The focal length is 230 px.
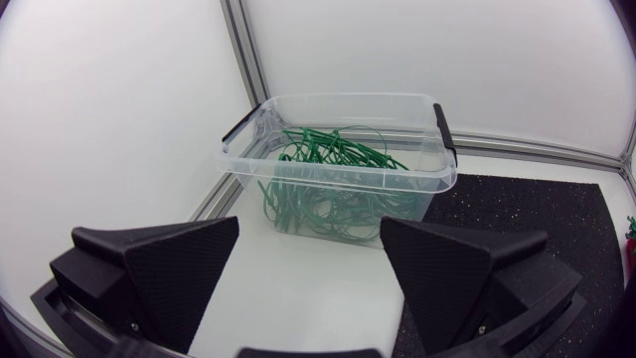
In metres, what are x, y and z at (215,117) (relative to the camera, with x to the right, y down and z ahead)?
(-0.195, -0.093, 0.437)

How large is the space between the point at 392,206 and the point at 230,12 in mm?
488

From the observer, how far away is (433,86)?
1.355 ft

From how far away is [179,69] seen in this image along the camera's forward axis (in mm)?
333

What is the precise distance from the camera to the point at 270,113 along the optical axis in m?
0.397

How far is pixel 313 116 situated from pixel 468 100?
0.352m

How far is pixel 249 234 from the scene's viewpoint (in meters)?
0.384

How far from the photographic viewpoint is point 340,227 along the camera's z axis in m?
0.299

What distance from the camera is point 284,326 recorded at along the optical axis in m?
0.243

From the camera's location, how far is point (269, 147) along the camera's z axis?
0.392 m

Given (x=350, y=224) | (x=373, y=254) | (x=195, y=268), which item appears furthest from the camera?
(x=373, y=254)

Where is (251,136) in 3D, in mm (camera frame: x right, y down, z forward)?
(-90, -41, 350)

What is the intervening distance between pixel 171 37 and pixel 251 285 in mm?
439

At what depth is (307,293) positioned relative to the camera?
0.280 m

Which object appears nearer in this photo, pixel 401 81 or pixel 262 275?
pixel 262 275

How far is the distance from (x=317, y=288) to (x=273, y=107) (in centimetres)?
31.4

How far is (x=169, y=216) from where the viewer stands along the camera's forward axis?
342 mm

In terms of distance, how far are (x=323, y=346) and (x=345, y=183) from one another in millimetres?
212

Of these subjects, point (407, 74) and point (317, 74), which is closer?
point (407, 74)

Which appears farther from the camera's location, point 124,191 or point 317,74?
point 317,74

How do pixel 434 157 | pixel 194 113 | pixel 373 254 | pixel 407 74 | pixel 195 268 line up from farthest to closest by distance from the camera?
pixel 407 74 > pixel 194 113 > pixel 373 254 > pixel 434 157 > pixel 195 268

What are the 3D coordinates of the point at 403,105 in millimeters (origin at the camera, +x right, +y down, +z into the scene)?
(150, -89, 325)

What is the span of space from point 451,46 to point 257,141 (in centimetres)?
42.3
